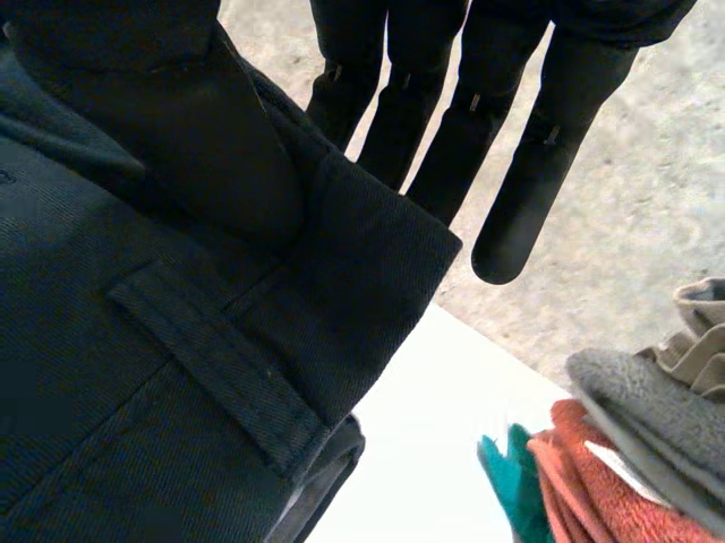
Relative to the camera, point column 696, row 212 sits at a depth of 48.7 centimetres.
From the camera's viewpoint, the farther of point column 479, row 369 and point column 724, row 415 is point column 479, row 369.
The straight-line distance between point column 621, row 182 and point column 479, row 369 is 26.5 centimetres.
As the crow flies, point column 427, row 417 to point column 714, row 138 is 43.1 centimetres.
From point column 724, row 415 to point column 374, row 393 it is 17.9 centimetres.
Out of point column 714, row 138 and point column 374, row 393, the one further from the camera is point column 714, row 138.
